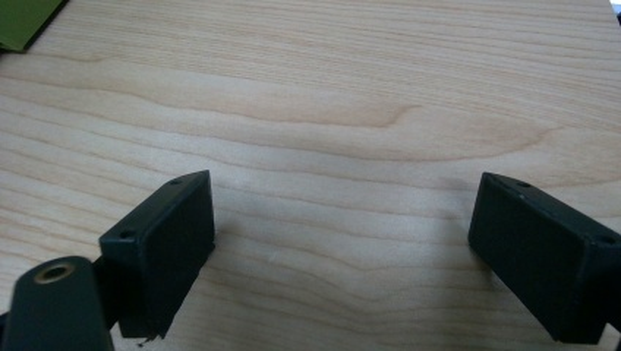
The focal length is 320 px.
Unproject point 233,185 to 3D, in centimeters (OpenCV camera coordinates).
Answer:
(-2.6, 0.3, 11.0)

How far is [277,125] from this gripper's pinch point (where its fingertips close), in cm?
3.6

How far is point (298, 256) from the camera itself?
0.10 meters

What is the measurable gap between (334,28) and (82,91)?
0.11 metres

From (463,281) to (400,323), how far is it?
0.02m

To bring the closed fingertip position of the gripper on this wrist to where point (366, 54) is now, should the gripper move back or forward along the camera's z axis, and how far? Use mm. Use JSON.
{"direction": "forward", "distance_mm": 27}

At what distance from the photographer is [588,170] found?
11.1 cm

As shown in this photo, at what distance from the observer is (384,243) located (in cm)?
10.0

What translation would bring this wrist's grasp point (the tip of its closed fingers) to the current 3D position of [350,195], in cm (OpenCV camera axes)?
(0.5, -0.2, -0.5)

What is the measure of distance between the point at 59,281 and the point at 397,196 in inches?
3.56

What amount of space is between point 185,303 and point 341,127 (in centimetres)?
7.9

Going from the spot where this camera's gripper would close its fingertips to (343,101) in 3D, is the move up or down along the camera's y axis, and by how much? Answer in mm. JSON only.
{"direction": "up", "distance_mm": 38}

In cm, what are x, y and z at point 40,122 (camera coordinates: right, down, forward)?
(-10.5, -2.1, 12.3)

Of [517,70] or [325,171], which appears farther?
[517,70]

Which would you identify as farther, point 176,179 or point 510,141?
point 510,141

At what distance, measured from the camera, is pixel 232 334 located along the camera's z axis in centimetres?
8.8

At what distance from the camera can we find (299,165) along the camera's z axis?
0.11 m

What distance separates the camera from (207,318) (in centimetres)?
9.0

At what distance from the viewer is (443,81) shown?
0.13 metres

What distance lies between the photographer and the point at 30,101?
12.8cm

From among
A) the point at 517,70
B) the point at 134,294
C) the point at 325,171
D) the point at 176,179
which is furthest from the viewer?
the point at 517,70

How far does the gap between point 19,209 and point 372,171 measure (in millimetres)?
120

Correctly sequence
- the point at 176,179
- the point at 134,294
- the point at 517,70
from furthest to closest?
the point at 517,70 > the point at 176,179 > the point at 134,294

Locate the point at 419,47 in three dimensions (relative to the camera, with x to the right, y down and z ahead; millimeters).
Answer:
(49, -58, 141)

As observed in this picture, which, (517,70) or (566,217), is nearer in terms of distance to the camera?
(566,217)

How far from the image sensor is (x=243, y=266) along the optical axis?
97mm

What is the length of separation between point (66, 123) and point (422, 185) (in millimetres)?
136
